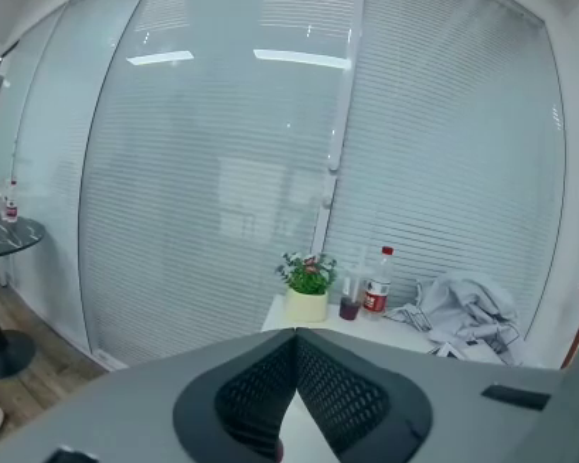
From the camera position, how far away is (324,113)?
0.619 m

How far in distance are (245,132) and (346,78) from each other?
380 mm

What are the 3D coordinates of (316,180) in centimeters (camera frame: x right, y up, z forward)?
(8.4, 16.0, 65.2)

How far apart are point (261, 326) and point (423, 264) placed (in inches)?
24.10

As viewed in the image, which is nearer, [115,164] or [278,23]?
[278,23]

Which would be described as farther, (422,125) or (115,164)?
(115,164)

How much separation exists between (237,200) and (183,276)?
359 millimetres

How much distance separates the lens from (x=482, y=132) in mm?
567

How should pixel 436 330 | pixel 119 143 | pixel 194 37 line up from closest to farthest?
1. pixel 436 330
2. pixel 194 37
3. pixel 119 143

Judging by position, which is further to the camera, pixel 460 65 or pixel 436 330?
pixel 460 65

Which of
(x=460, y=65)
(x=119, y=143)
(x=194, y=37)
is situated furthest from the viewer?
(x=119, y=143)

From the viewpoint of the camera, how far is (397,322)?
0.604 meters

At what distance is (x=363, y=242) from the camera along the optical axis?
669 millimetres

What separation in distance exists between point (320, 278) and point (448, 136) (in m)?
0.644

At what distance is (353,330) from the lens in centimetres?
53.7

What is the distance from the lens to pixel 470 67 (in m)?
0.532

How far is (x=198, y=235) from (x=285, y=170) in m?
0.376

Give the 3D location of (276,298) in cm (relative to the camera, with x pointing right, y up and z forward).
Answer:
(-4.1, -21.0, 65.9)

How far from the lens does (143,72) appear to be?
0.666 metres

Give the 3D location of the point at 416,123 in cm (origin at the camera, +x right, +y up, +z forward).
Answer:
(42.5, 35.7, 59.7)

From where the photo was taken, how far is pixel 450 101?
56.8 cm

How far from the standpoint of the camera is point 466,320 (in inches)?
19.42

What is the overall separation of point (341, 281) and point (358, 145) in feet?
1.445
